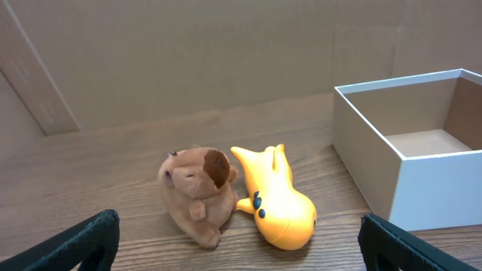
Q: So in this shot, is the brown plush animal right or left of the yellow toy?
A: left
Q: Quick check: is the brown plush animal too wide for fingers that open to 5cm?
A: yes
